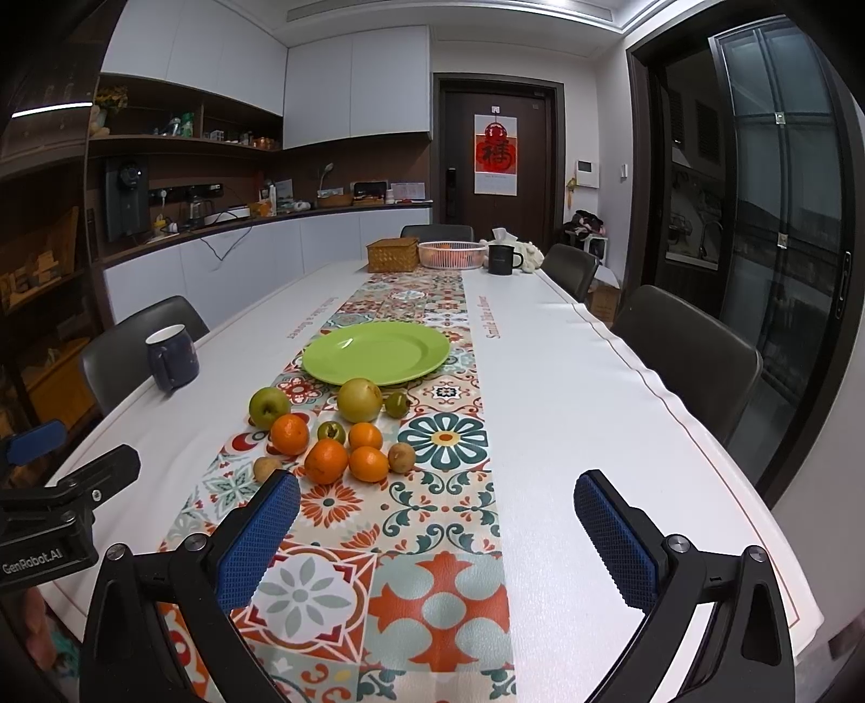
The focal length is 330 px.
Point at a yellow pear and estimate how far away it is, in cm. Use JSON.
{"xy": [360, 399], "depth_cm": 33.5}
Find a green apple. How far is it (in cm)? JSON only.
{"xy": [269, 407], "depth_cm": 32.3}
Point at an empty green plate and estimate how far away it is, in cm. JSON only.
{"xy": [377, 349], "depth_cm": 51.7}
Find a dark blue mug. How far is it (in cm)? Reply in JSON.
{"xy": [172, 357], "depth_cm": 39.5}
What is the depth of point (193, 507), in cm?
23.1
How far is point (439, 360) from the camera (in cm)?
44.8
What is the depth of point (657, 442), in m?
0.317
